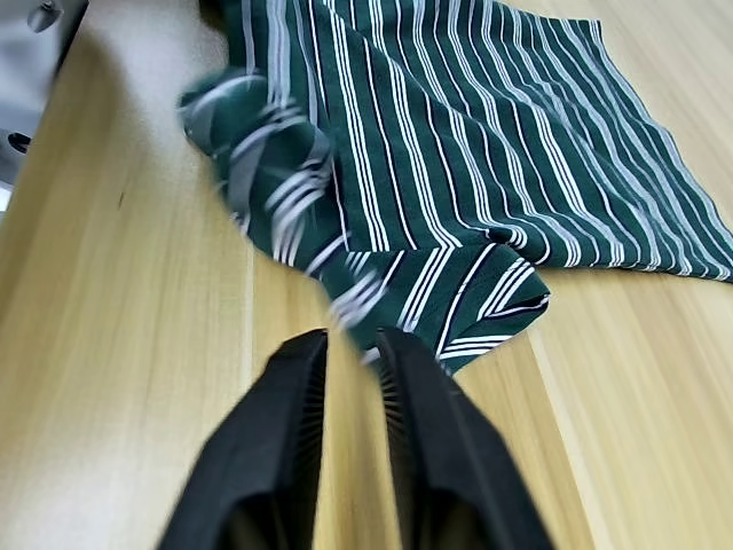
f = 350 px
Query: Estimate, in the real 3D scene, the distance from pixel (695,322) to the spot at pixel (458,138). In centimetres, please.
Result: 19.3
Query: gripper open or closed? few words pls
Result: Open, with a small gap
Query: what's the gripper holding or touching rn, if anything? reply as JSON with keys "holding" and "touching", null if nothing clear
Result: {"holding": null, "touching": null}
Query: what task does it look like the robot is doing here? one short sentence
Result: It looks like the robot is handling a striped green cloth on a wooden surface, possibly to fold or spread it.
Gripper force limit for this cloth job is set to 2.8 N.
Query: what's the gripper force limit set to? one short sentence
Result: The gripper force limit is 2.8 N.
Query: Answer this for the image: pixel (45,118) closer to the camera than pixel (695,322)?
Result: Yes.
Query: Pixel (116,301) or the spot at pixel (458,138): which one is nearer the camera?
Result: pixel (116,301)
